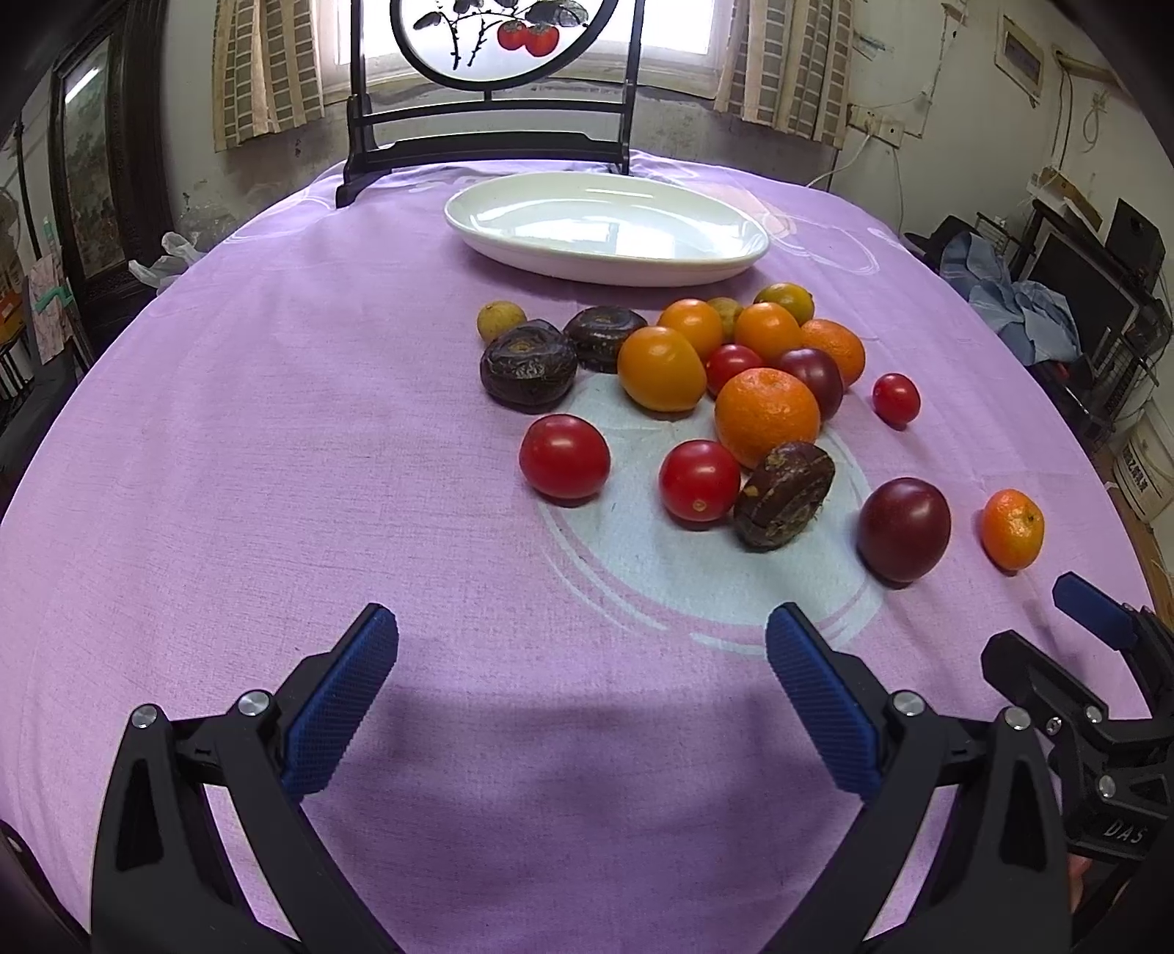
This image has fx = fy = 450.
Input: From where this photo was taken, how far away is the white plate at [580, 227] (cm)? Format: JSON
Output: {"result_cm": 34}
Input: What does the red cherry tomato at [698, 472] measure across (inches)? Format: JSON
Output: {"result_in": 1}
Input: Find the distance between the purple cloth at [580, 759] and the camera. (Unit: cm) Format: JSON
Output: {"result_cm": 11}
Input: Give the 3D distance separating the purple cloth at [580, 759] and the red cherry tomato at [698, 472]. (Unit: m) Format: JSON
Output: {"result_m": 0.10}
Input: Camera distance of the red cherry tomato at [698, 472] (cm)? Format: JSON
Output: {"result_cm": 15}
